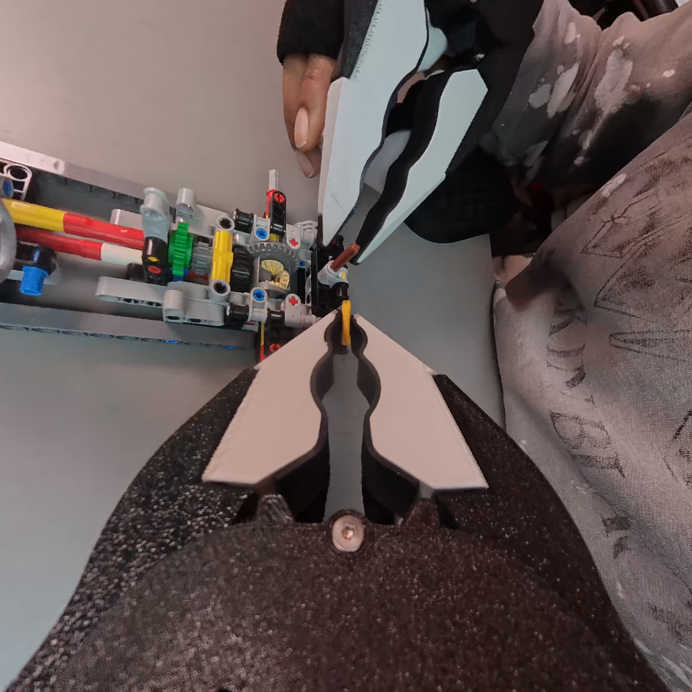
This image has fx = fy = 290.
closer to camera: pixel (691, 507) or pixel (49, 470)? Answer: pixel (49, 470)
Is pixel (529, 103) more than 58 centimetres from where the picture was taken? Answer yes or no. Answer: no
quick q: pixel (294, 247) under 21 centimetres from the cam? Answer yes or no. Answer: yes
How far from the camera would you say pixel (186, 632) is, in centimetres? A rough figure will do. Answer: 4 centimetres
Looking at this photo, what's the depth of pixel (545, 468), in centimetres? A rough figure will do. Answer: 21 centimetres
